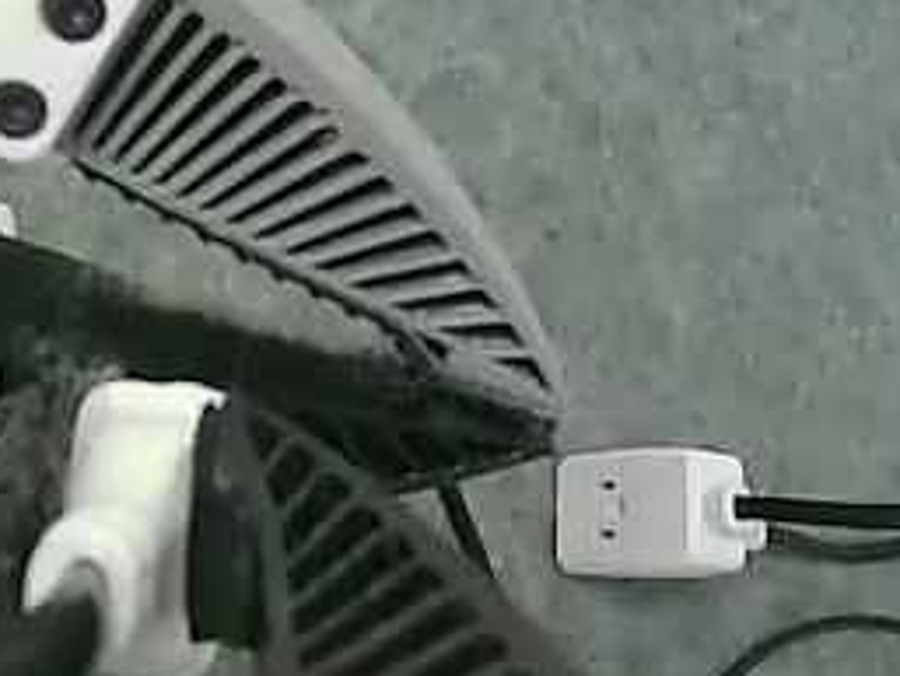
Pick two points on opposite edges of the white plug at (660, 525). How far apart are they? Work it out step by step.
Physical span ≈ 2.9 cm
Opposite edges: (660, 450), (660, 576)
Span in pixels = 576 - 450 = 126 px
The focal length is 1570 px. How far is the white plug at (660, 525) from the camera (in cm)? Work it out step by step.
Depth = focal length · physical span / span in pixels = 1570 · 2.9 / 126 = 36.1 cm
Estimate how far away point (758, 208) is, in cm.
46.9
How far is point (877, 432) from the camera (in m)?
0.471
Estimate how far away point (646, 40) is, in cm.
46.3
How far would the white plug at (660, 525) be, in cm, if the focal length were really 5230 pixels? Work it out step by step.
Depth = focal length · physical span / span in pixels = 5230 · 2.9 / 126 = 120.4 cm
